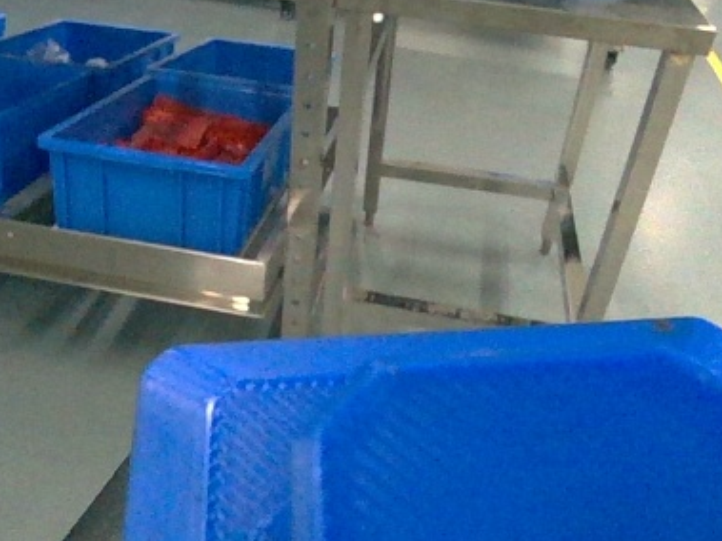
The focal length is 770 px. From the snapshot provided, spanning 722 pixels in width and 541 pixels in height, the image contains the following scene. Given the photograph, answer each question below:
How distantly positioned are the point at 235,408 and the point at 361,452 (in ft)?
0.055

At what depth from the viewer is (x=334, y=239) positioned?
139.1 cm

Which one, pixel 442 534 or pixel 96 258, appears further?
pixel 96 258

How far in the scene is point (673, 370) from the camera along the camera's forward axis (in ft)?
0.243

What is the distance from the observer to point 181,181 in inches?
47.96

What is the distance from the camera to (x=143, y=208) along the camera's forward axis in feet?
4.114

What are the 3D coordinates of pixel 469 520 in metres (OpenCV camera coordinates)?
(0.009, 0.022, 0.069)

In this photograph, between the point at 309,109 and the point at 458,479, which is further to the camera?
the point at 309,109

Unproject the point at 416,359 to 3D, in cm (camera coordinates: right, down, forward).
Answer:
(0.5, 0.8, 7.5)

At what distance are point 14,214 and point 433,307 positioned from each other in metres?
0.773

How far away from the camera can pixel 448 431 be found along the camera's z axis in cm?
7.2

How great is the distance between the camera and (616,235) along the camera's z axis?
1.296 m

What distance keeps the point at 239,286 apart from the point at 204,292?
0.202 feet

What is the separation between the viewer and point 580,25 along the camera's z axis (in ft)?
3.631

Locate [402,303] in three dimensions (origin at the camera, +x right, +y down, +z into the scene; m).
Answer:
(0.077, 0.062, 1.483)

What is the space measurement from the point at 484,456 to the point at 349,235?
4.341ft

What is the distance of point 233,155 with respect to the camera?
1522mm

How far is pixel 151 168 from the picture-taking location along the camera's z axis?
1211 mm

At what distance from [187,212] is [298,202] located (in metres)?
0.187

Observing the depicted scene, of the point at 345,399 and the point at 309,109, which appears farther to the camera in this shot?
the point at 309,109
